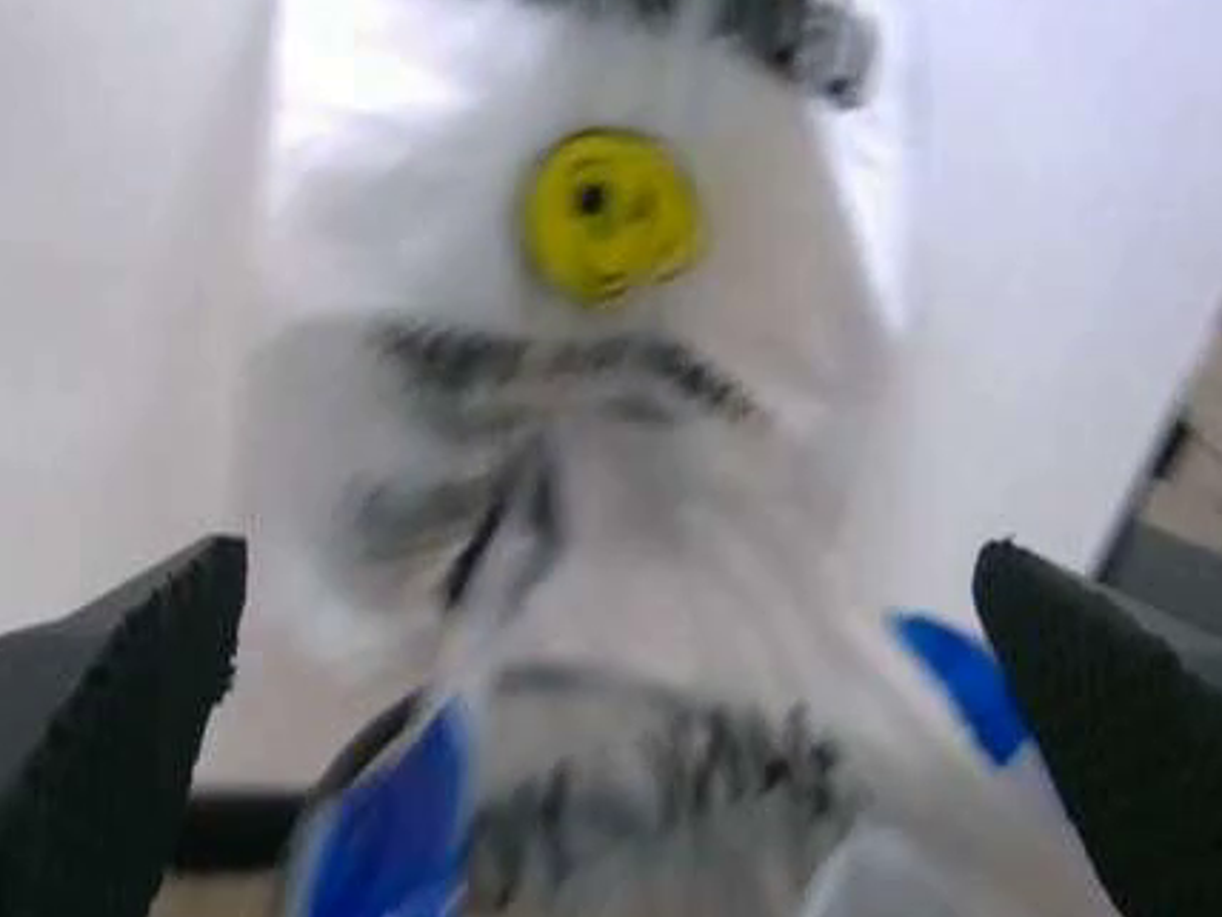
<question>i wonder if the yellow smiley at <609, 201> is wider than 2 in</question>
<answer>yep</answer>
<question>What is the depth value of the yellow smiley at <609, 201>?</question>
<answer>419 mm</answer>
